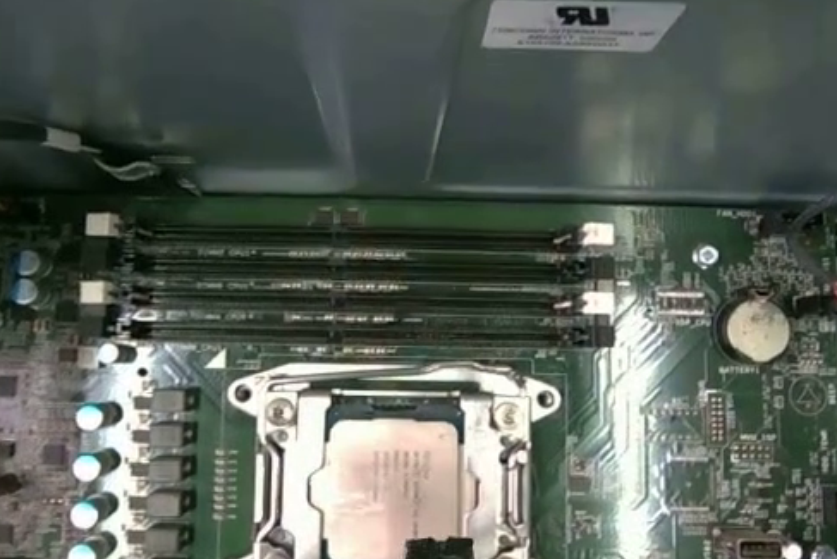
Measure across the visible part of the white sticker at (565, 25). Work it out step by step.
Physical size ≈ 3.0 cm
Endpoints: (487, 23), (669, 28)
Size in pixels = √((669 - 487)² + (28 - 23)²) = 182 px
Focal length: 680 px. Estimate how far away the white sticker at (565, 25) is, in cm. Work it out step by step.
Distance = focal length × physical size / size in pixels = 680 × 3.0 / 182 = 11.2 cm
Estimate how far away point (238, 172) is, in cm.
21.0
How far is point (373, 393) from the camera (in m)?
0.209
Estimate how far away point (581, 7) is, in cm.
10.6
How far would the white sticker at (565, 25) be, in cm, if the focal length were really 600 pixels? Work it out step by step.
Distance = focal length × physical size / size in pixels = 600 × 3.0 / 182 = 9.9 cm
